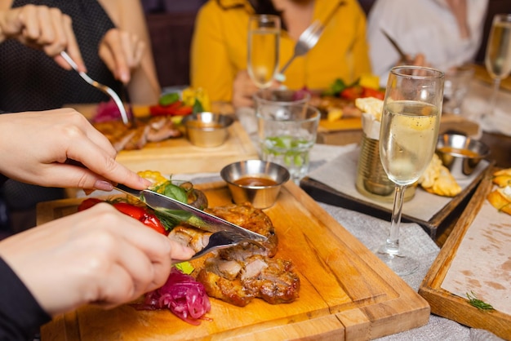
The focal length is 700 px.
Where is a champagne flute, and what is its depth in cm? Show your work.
Position in the image: (408, 144)
Edges: (393, 270), (416, 66)
Span in the image = √((416 - 393)² + (270 - 66)²) = 205 px
Real span ≈ 17.9 cm
Distance = focal length × real span / span in the image = 700 × 17.9 / 205 = 61.1 cm
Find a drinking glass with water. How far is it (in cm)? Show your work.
Position in the image: (287, 135)
Edges: (282, 104), (299, 183)
Span in the image = √((299 - 282)² + (183 - 104)²) = 81 px
Real span ≈ 9.8 cm
Distance = focal length × real span / span in the image = 700 × 9.8 / 81 = 84.7 cm
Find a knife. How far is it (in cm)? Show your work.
Position in the image: (187, 212)
Edges: (115, 188), (265, 240)
Span in the image = √((265 - 115)² + (240 - 188)²) = 159 px
Real span ≈ 14.5 cm
Distance = focal length × real span / span in the image = 700 × 14.5 / 159 = 63.8 cm
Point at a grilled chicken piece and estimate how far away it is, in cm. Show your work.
Position in the image: (250, 280)
Edges: (197, 276), (299, 282)
Span in the image = √((299 - 197)² + (282 - 276)²) = 102 px
Real span ≈ 8.7 cm
Distance = focal length × real span / span in the image = 700 × 8.7 / 102 = 59.7 cm
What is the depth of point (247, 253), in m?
0.62
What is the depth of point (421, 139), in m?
0.61
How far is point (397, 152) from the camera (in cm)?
61.8
